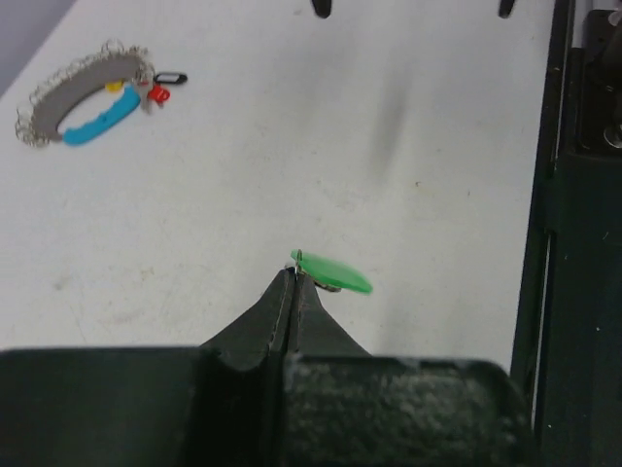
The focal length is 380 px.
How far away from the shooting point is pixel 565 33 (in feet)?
1.436

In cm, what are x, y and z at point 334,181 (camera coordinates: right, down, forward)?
(2.7, -5.9, 40.2)

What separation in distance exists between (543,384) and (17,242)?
1.797ft

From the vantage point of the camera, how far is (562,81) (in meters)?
0.411

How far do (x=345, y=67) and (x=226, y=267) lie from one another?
28.1 centimetres

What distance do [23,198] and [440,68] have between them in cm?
52.1

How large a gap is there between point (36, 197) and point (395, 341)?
0.443 meters

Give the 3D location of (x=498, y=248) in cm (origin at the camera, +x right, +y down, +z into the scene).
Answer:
(17.3, 1.0, 34.7)

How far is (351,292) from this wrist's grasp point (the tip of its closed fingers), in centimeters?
20.9

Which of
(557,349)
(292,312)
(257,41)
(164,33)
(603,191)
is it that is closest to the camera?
(292,312)

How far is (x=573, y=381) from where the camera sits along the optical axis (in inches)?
11.64

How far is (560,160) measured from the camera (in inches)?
14.75

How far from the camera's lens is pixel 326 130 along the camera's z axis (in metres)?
0.430

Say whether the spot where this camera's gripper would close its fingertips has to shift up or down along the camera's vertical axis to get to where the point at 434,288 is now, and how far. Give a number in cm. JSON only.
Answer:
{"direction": "down", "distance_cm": 2.8}

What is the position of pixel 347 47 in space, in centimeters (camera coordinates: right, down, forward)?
(4.8, -24.0, 47.8)

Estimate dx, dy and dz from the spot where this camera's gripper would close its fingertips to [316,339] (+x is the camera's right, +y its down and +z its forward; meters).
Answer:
(0.007, 0.005, -0.066)

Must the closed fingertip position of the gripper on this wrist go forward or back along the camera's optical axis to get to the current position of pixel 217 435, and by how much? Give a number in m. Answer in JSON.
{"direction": "back", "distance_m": 0.105}

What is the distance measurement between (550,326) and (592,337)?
3.1cm

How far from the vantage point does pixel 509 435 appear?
30mm

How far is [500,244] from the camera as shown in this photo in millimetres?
348

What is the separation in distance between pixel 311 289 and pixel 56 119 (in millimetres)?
535

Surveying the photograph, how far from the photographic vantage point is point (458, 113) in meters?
0.413

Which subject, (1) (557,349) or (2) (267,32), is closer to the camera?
(1) (557,349)

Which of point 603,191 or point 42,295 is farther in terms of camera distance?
point 42,295

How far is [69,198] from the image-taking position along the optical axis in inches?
17.58

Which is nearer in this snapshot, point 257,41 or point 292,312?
point 292,312

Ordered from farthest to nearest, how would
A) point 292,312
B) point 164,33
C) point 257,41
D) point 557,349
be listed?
point 164,33 → point 257,41 → point 557,349 → point 292,312
